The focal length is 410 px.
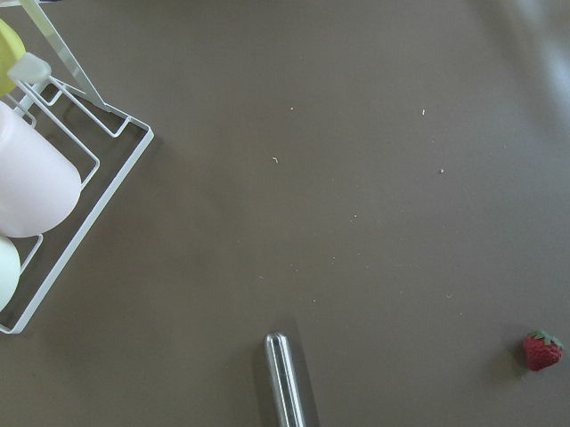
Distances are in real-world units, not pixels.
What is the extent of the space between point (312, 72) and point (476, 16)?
224 millimetres

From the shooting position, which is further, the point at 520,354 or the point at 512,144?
the point at 512,144

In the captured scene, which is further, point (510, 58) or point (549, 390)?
point (510, 58)

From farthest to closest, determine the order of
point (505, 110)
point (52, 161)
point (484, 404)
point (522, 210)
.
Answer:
1. point (505, 110)
2. point (522, 210)
3. point (484, 404)
4. point (52, 161)

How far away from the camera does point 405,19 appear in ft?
1.629

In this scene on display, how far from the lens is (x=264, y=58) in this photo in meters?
0.467

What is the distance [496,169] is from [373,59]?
0.604ft

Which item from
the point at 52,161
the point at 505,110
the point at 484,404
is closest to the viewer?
the point at 52,161

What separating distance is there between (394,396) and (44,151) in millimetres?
349

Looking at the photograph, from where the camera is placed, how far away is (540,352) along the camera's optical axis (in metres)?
0.369

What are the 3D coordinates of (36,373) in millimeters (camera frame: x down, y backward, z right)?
(137, -359, -217)

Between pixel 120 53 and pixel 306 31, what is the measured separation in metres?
0.211

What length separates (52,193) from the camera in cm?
29.5

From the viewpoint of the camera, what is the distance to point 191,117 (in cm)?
43.9

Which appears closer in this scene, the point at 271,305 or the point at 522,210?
the point at 271,305

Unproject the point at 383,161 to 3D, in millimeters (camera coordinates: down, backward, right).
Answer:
(-58, -441, 104)

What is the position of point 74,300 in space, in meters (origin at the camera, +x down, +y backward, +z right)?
(0.077, -0.379, -0.193)

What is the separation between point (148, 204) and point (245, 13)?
252 mm

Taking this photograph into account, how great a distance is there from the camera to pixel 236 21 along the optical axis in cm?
47.9

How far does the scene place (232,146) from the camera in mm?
433

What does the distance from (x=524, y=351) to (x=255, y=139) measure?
33.7 centimetres

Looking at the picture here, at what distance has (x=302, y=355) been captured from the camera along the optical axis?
0.379 metres

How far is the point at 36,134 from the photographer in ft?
0.939
